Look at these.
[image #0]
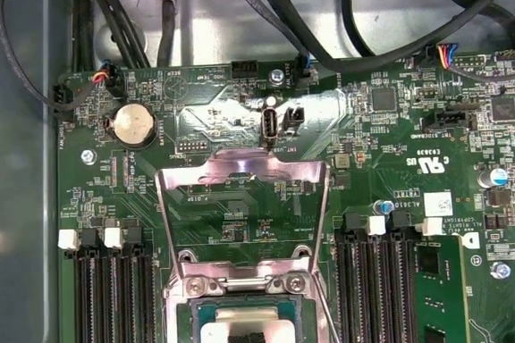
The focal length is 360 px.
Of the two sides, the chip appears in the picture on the right.
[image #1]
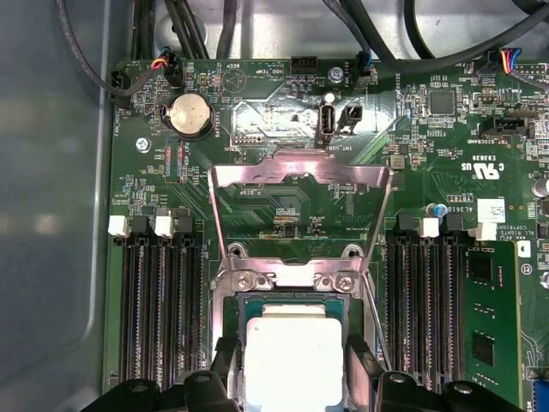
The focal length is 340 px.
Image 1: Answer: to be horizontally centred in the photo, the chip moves left.
